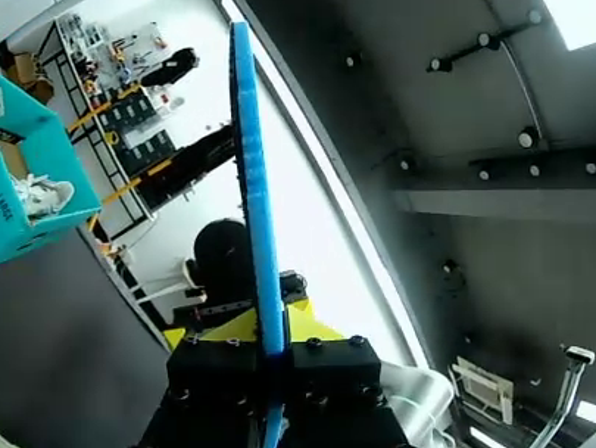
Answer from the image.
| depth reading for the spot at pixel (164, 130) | 2.6 m |
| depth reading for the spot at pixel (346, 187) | 3.2 m |
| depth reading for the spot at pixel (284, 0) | 2.8 m |
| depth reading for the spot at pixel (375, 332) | 4.1 m |
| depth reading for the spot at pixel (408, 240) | 3.6 m |
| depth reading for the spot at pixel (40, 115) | 0.5 m |
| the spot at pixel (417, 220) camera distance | 3.6 m |
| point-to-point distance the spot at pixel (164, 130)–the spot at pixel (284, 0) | 2.0 m |
